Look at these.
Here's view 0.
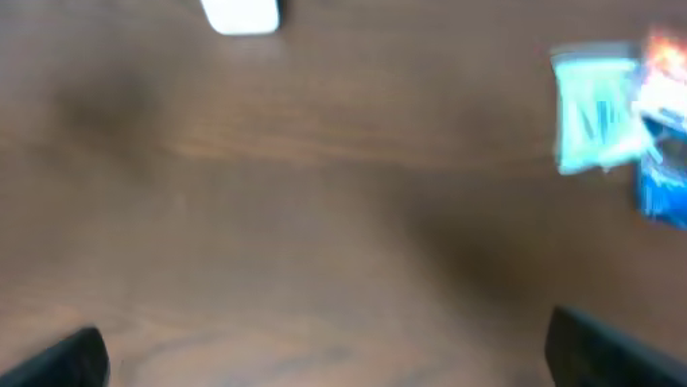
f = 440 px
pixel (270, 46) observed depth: 52.9 centimeters
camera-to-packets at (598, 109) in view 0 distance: 42.8 centimeters
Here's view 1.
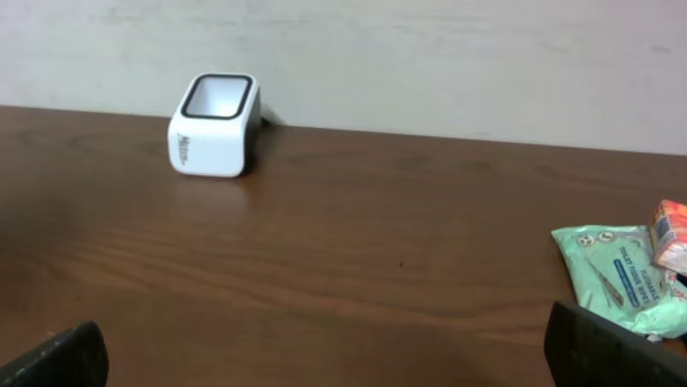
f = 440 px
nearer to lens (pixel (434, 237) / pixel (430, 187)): pixel (434, 237)
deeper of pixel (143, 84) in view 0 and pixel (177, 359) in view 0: pixel (143, 84) in view 0
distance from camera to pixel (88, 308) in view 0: 39.3 centimeters
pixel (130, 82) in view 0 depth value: 51.6 centimeters
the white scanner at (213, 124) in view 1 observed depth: 46.5 centimeters
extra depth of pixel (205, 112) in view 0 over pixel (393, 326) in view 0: 11.5 centimeters
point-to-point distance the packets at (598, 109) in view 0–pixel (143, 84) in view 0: 49.5 centimeters
